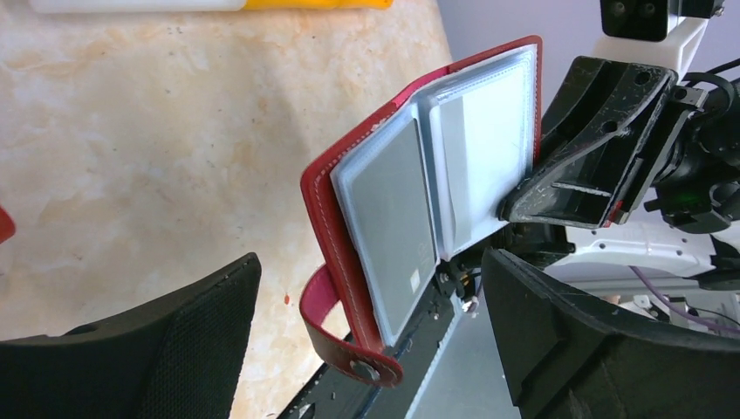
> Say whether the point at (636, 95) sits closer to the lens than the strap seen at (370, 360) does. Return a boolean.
false
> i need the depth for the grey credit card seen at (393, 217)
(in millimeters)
The grey credit card seen at (393, 217) sits about 154 millimeters away.
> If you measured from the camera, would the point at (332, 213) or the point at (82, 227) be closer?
Closer: the point at (332, 213)
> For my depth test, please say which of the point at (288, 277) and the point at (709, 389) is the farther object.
The point at (288, 277), by depth.
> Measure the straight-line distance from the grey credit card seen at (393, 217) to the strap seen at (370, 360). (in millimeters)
Estimated: 55 millimeters.
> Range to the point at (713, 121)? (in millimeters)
I'd say 254 millimeters.
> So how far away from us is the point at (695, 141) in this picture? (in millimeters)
Approximately 270 millimeters.
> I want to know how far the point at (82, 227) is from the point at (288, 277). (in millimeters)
Roughly 139 millimeters in a straight line.
